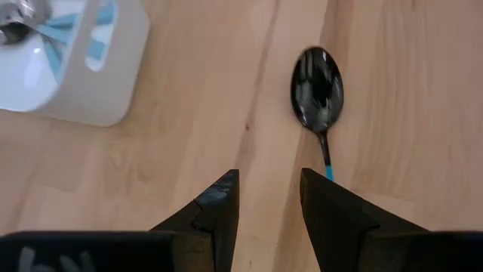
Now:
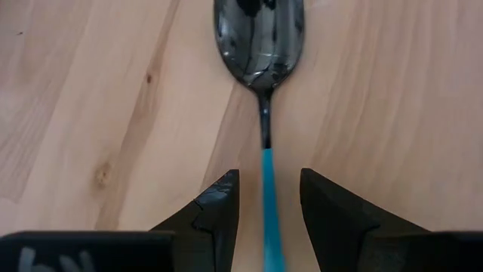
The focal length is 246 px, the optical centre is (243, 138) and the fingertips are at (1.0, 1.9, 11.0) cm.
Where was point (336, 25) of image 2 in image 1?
[359, 91]
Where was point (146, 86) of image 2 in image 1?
[246, 132]
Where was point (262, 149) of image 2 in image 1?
[325, 167]
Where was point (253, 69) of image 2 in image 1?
[313, 117]
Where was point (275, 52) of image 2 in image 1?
[326, 106]
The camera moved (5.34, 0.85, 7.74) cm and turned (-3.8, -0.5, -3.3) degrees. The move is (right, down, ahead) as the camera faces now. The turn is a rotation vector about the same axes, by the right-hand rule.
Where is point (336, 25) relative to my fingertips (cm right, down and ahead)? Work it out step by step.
Same point in image 1: (359, 91)
Lens distortion: small
With the camera's turn undone = (359, 91) rotated by (3.8, 0.5, 3.3) degrees = (366, 81)
Disparity in y = 81 - 25 = 56 px
Pixels from centre = 81 - 138 = -57 px
Depth = (focal length · move down - pixels from centre · move ahead) / disparity = (246 · 0.85 - (-57) · 7.74) / 56 = (209.1 - (-441.18)) / 56 = 650.28 / 56 = 11.6 cm
Right of the camera = (x - centre x) · depth / focal length = (336 - 243) · 11.6 / 246 = 4.4 cm
Down from the camera = (y - centre y) · depth / focal length = (25 - 138) · 11.6 / 246 = -5.3 cm
From the fingertips = (right, down, depth) - fingertips = (4.4, -5.3, 11.6) - (1.0, 1.9, 11.0) = (3.4, -7.2, 0.6) cm
Is that point where the fingertips would close? no
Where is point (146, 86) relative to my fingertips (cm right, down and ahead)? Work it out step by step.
Same point in image 1: (246, 132)
Lens distortion: small
With the camera's turn undone = (246, 132) rotated by (3.8, 0.5, 3.3) degrees = (249, 116)
Disparity in x = 249 - 146 = 103 px
Pixels from centre = 249 - 243 = 6 px
Depth = (focal length · move right - pixels from centre · move ahead) / disparity = (246 · 5.34 - 6 · 7.74) / 103 = (1313.64 - 46.44) / 103 = 1267.2 / 103 = 12.3 cm
Right of the camera = (x - centre x) · depth / focal length = (146 - 243) · 12.3 / 246 = -4.9 cm
Down from the camera = (y - centre y) · depth / focal length = (86 - 138) · 12.3 / 246 = -2.6 cm
From the fingertips = (right, down, depth) - fingertips = (-4.9, -2.6, 12.3) - (1.0, 1.9, 11.0) = (-5.9, -4.5, 1.3) cm
Is that point where the fingertips would close? no
